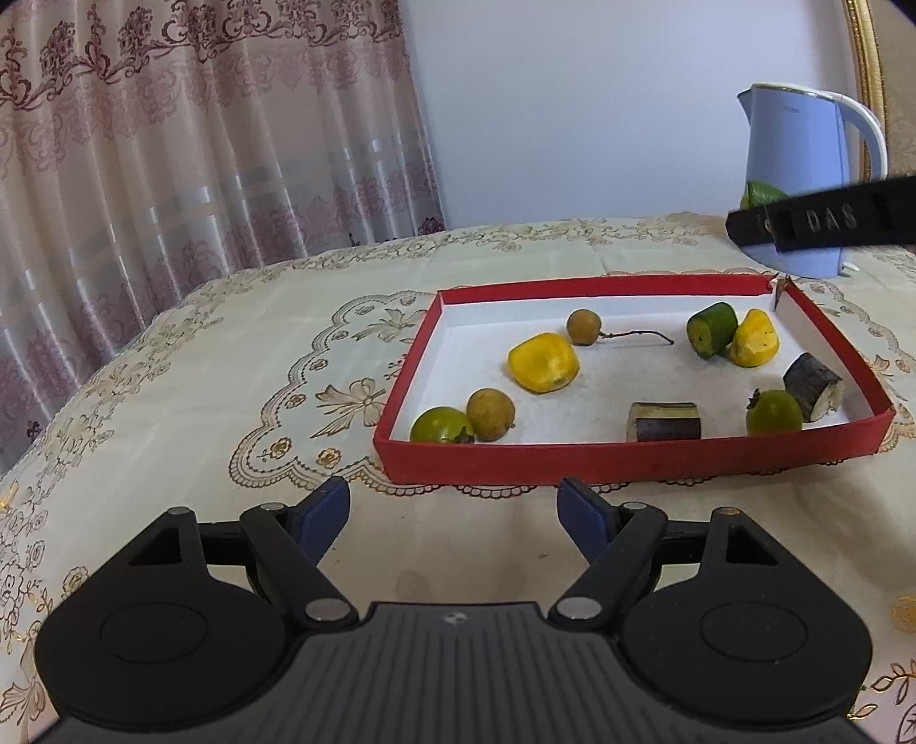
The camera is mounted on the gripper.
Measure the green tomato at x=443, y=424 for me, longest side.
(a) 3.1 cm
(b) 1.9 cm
a
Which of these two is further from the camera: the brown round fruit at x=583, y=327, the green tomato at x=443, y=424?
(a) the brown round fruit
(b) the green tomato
a
